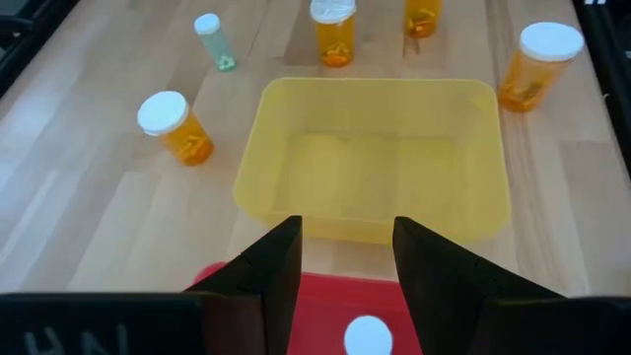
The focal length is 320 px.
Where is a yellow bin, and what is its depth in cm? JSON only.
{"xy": [373, 149], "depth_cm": 31.0}
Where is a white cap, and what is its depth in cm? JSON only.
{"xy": [550, 39], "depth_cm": 25.5}
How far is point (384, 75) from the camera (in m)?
0.358
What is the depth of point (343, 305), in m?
0.247
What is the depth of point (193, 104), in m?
0.376
